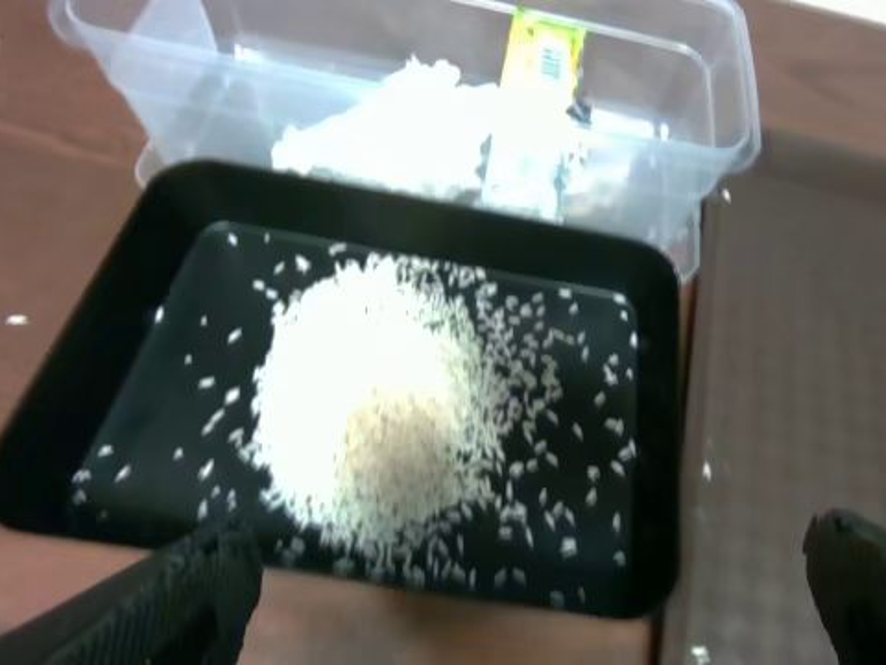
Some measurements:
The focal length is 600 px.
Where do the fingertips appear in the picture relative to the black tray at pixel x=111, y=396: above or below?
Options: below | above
below
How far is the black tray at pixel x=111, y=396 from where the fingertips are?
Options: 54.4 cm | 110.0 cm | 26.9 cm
26.9 cm
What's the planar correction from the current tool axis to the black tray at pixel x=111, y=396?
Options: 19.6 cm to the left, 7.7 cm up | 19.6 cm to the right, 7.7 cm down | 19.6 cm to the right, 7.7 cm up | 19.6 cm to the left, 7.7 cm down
19.6 cm to the left, 7.7 cm down
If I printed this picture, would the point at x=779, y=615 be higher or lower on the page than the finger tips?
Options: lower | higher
lower
